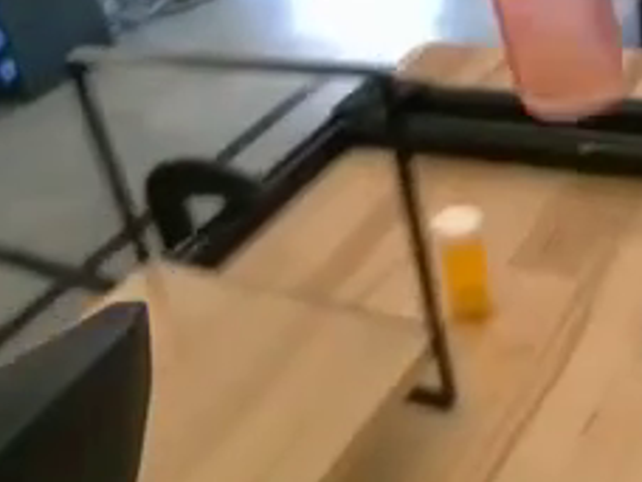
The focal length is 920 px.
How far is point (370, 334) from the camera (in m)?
0.440
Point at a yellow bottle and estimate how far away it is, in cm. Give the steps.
Pixel: (460, 218)
Endpoints: (453, 206), (471, 321)
Span in pixels = √((471 - 453)² + (321 - 206)²) = 116 px
Real span ≈ 6.6 cm
Depth = focal length × real span / span in pixels = 920 × 6.6 / 116 = 52.3 cm
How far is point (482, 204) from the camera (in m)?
0.601
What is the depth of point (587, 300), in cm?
49.6
